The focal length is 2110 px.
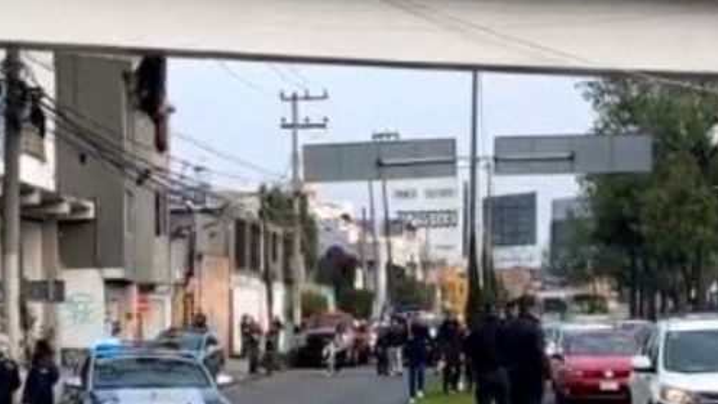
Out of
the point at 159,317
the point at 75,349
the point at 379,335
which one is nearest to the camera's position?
the point at 75,349

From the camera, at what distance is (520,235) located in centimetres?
6772

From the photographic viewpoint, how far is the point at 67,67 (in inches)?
2594

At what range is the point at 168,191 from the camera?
2987 inches

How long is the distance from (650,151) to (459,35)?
26.8 metres

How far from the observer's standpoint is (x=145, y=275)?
2749 inches

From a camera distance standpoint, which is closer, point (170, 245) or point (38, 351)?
point (38, 351)

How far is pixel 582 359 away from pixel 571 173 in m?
18.7

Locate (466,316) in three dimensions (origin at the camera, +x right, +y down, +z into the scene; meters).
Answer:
(2.47, 2.62, 48.33)

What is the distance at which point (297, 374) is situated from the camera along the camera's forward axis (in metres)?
65.6

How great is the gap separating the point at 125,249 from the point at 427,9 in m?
37.6

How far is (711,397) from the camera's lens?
69.8ft

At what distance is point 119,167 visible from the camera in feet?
210

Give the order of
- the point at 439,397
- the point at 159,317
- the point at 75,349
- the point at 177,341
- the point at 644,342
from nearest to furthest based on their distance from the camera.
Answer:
1. the point at 644,342
2. the point at 439,397
3. the point at 177,341
4. the point at 75,349
5. the point at 159,317

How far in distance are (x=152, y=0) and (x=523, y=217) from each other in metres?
40.1

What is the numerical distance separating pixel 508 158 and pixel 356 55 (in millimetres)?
22582

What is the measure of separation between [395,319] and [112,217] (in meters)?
9.57

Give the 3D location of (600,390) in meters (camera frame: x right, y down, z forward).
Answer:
(4.03, 3.15, 35.35)

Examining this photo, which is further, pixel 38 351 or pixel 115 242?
pixel 115 242

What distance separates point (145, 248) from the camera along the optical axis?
7045 centimetres

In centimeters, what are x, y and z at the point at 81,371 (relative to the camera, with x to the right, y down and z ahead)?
(-337, 206, 2562)

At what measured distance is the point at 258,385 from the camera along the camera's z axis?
55.9 m

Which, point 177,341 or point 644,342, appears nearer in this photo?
point 644,342
